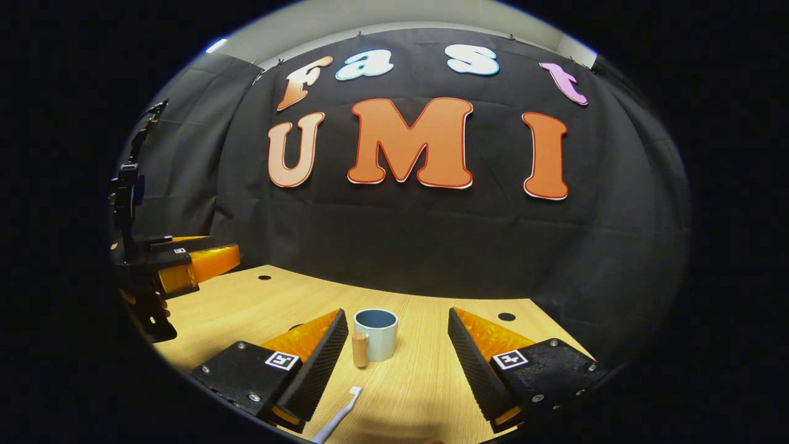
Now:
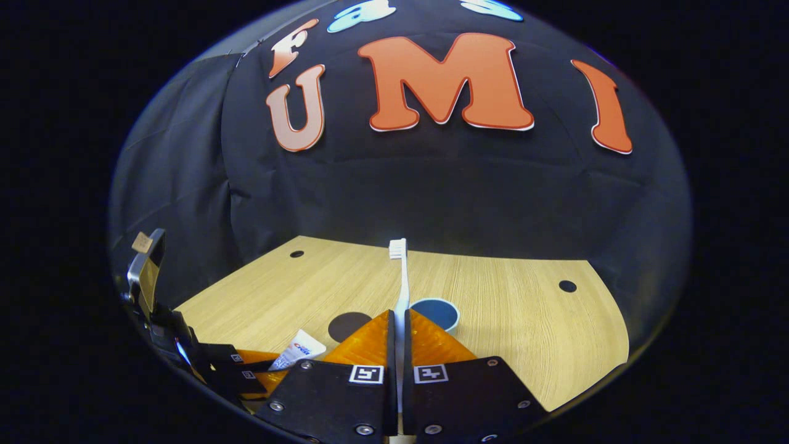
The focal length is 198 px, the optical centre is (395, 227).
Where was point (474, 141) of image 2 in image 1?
[424, 197]
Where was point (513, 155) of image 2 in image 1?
[453, 206]
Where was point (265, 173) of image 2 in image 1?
[253, 202]
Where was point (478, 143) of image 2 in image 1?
[427, 199]
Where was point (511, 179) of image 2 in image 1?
[452, 226]
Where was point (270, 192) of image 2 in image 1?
[253, 220]
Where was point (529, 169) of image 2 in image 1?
[467, 217]
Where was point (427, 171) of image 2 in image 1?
[385, 218]
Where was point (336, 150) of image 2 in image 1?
[317, 194]
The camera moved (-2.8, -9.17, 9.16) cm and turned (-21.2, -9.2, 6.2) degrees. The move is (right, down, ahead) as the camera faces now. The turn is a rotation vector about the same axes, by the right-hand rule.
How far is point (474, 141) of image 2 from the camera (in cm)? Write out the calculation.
Same point in image 1: (424, 197)
Lens distortion: too large to triangulate
Estimated depth ~ 35.4 cm
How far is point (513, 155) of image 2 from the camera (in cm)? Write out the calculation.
Same point in image 1: (453, 206)
Lens distortion: too large to triangulate
Estimated depth ~ 33.6 cm
